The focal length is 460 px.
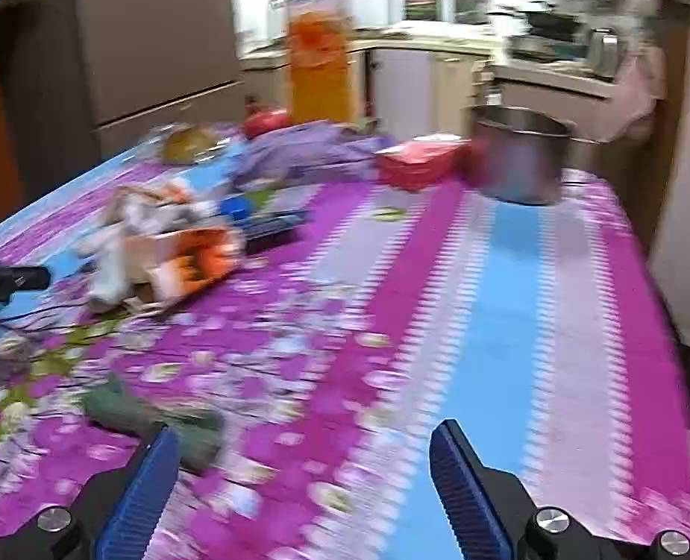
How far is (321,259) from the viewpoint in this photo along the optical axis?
14.94 inches

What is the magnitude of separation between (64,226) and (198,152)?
220 mm

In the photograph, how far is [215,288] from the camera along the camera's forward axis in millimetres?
347

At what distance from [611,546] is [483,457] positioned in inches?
6.00

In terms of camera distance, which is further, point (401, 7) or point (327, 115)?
point (401, 7)

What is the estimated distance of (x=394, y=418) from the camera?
24.0 cm

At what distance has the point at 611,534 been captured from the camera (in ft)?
0.563

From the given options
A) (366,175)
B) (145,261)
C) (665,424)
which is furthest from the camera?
(366,175)

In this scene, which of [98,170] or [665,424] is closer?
[665,424]

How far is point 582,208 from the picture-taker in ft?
1.598

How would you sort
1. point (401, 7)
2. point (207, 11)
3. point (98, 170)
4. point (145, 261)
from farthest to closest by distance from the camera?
point (401, 7) > point (207, 11) > point (98, 170) > point (145, 261)

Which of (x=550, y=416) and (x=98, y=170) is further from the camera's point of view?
(x=98, y=170)

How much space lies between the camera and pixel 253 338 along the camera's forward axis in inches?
11.67

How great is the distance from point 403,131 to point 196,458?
2.983 m

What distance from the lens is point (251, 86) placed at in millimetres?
1639

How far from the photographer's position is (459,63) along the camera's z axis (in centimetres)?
256.9

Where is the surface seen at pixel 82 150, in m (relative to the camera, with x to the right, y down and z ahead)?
(-0.572, -0.298, 0.868)

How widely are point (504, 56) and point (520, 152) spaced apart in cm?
176.4

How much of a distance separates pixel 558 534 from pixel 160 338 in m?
0.283

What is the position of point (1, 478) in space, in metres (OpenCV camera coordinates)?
(-0.193, 0.111, 0.188)

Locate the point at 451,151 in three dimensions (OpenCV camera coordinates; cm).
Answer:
(12.9, -15.4, 52.8)

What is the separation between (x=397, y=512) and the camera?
0.192 meters

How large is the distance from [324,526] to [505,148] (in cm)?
41.7
